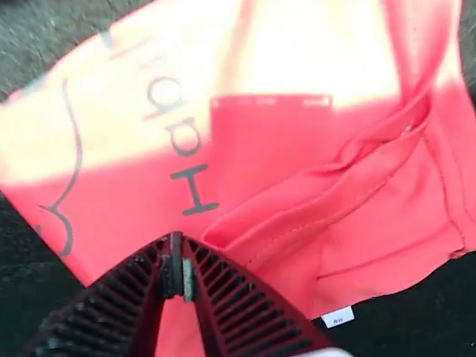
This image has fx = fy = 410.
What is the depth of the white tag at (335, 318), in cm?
18.5
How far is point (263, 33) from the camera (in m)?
0.148
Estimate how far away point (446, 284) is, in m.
0.187
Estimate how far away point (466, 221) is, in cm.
16.3
